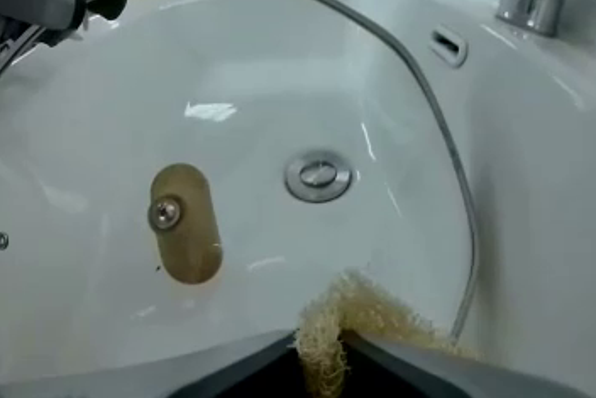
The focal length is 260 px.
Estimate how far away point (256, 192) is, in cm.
23.0
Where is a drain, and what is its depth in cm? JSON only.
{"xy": [317, 176], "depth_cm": 23.8}
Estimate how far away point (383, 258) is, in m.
0.179
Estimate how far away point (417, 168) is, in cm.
19.0
